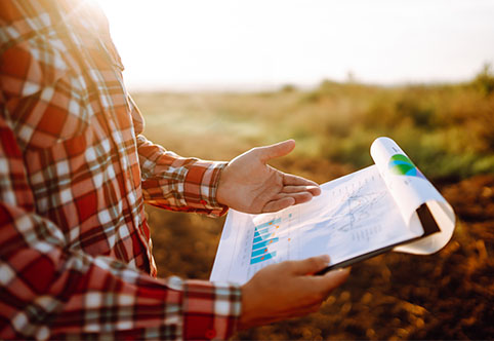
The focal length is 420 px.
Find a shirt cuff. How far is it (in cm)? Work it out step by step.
Location: (204, 187)
Opposite edges: (202, 160), (208, 214)
Apparent size = √((208 − 202)² + (214 − 160)²) = 54 px
Real size ≈ 8.7 cm
Distance from the camera = focal length × real size / apparent size = 420 × 8.7 / 54 = 67.7 cm
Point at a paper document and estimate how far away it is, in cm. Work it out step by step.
Location: (341, 220)
Opposite edges: (216, 255), (440, 195)
Apparent size = √((440 − 216)² + (255 − 195)²) = 232 px
Real size ≈ 32.5 cm
Distance from the camera = focal length × real size / apparent size = 420 × 32.5 / 232 = 58.8 cm
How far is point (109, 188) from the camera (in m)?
0.533
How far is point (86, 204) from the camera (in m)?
0.505
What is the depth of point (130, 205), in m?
0.564
